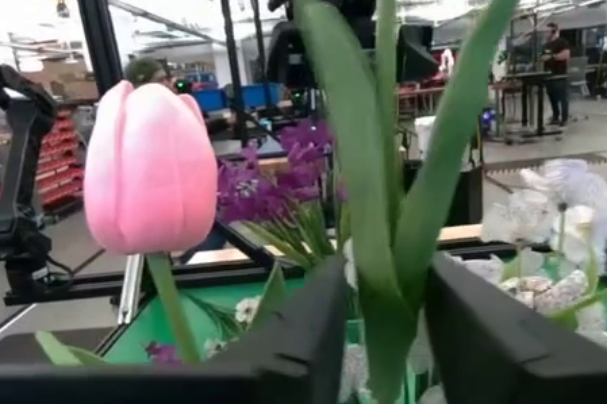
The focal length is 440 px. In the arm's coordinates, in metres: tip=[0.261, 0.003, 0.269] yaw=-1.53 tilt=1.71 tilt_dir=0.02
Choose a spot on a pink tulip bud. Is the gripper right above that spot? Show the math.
Pink tulip bud: pixel (152, 158)
Spot straight below the gripper: (377, 278)
Offset right in the picture ~ -0.057 m
Offset up in the picture ~ 0.013 m
Picture right, in the arm's axes = (cos(yaw), sin(yaw)) = (cos(-1.53), sin(-1.53)) = (0.041, -0.999)
Picture up, in the arm's axes = (-sin(yaw), cos(yaw)) = (0.999, 0.041)
Move = offset right * picture right + offset up * picture up = -0.057 * (0.041, -0.999) + 0.013 * (0.999, 0.041) = (0.011, 0.057) m
New position = tip + move = (0.261, 0.003) + (0.011, 0.057) = (0.272, 0.060) m
Length of the move = sqrt(0.011**2 + 0.057**2) = 0.058 m
Lined up (within 0.02 m)? 0.058 >= 0.02, so no
